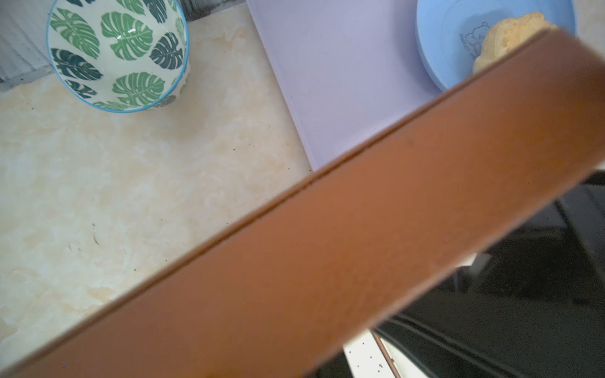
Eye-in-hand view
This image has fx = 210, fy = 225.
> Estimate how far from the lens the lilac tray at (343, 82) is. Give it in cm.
about 25.9 centimetres
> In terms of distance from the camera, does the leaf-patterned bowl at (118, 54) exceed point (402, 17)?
no
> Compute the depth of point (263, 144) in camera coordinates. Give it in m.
about 0.251 metres
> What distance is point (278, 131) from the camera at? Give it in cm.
about 25.3 centimetres
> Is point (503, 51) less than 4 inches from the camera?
no
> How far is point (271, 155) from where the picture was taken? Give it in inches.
about 9.9 inches
